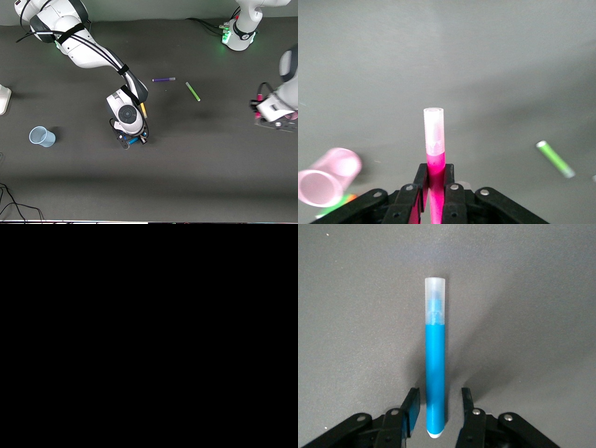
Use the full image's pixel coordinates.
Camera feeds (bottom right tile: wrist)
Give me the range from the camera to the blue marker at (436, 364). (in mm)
142
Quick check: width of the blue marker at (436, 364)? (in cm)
1.5
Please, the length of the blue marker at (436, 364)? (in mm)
132
